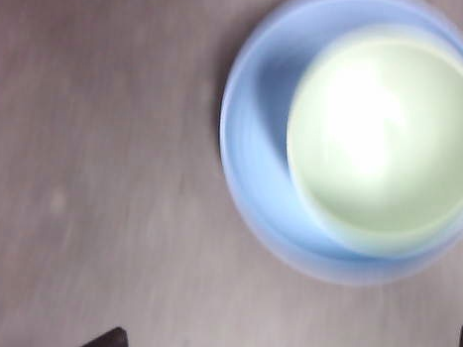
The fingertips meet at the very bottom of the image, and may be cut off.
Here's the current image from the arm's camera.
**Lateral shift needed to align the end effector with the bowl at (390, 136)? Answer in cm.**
Right: 6.9 cm.

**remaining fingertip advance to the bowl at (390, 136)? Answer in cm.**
23.2 cm.

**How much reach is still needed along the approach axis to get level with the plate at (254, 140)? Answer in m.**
0.213 m.

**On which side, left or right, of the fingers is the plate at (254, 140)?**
Left.

